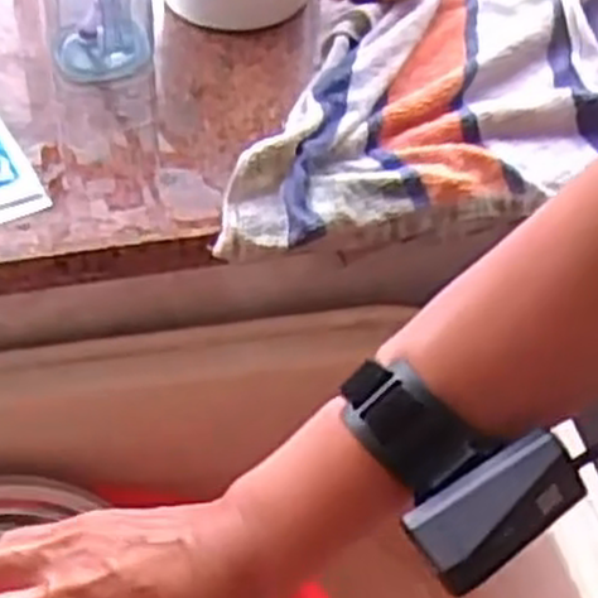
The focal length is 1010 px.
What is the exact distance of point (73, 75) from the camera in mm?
678

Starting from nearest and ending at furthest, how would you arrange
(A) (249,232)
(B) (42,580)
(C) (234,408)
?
(B) (42,580) < (A) (249,232) < (C) (234,408)

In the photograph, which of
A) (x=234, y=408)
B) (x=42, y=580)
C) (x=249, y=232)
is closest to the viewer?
(x=42, y=580)

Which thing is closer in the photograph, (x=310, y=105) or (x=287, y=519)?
(x=287, y=519)

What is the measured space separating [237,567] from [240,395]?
23.2 cm

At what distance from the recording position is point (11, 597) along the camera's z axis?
0.41 m

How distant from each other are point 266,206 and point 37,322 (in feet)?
0.51

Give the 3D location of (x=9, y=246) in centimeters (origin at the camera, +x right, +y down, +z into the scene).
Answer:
(-16.7, -3.0, 56.9)

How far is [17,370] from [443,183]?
0.28 m

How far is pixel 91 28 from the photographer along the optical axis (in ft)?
2.26

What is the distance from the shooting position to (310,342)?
64.4 centimetres

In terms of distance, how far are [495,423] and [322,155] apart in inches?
9.61

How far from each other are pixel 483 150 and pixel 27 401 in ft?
1.04

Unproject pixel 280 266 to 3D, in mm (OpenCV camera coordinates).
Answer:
(-12, -20, 622)

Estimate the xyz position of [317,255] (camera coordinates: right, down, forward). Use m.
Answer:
(0.010, -0.026, 0.621)

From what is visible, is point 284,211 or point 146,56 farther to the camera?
point 146,56

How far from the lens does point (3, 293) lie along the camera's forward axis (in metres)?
0.57

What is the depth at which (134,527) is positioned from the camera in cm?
43.5

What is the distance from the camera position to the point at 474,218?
24.49 inches

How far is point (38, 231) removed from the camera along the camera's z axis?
57.6 cm

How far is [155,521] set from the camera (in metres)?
0.44

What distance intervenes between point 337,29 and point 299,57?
34 millimetres

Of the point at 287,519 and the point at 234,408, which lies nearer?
the point at 287,519
